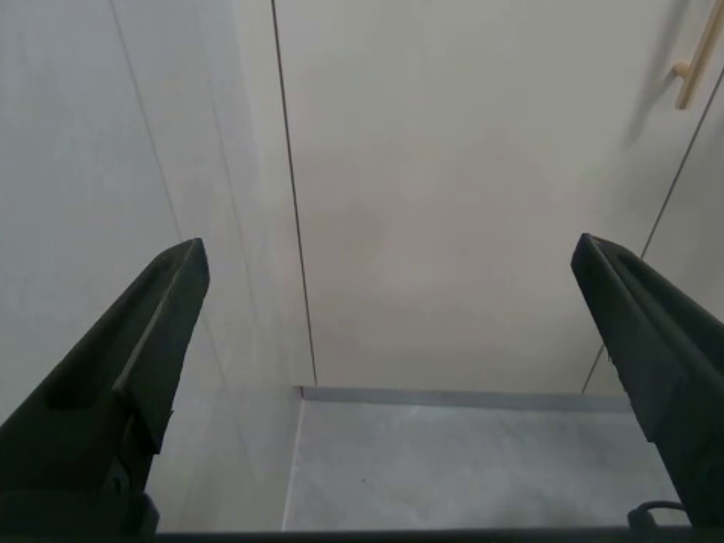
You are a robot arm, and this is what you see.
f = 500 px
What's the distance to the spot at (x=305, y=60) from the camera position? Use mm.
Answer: 439 millimeters or so.
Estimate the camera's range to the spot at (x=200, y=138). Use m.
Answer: Depth: 0.328 meters.
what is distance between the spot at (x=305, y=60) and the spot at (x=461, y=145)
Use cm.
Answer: Roughly 16.9 centimeters in a straight line.
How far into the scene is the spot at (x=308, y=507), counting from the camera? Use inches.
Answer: The spot at (x=308, y=507) sits about 26.9 inches away.
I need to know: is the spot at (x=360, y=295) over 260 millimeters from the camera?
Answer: yes
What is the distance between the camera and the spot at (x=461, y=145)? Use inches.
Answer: About 19.3 inches from the camera.
